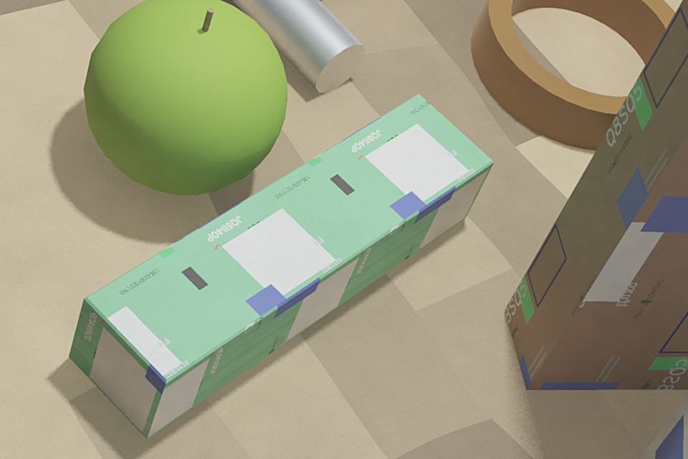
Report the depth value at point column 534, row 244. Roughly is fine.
Around 72 cm.
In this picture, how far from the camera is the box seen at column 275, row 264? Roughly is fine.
The camera is 63 cm from the box seen at column 275, row 264.
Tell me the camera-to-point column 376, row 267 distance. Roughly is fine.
Around 67 cm.
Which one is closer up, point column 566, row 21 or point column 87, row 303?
Looks like point column 87, row 303.
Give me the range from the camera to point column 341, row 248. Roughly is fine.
Close to 64 cm.
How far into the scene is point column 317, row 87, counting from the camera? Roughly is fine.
73 cm, roughly.
